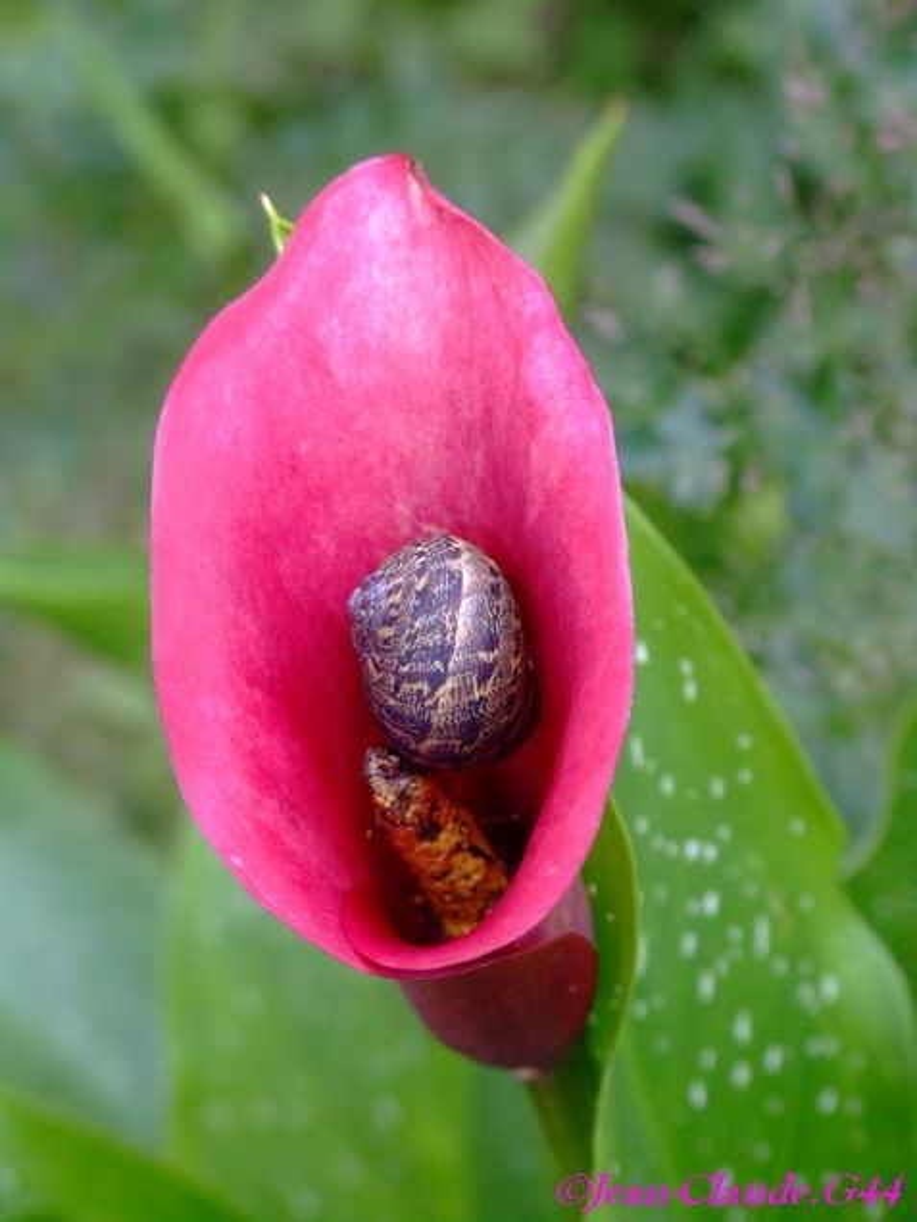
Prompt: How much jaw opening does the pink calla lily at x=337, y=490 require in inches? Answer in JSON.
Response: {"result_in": 2.2}

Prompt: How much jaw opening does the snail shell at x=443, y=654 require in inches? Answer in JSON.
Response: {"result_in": 1.0}

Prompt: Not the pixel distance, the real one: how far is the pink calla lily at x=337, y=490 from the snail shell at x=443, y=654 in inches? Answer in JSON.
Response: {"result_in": 1.1}

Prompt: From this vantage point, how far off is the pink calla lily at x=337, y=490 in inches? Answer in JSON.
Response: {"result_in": 11.5}

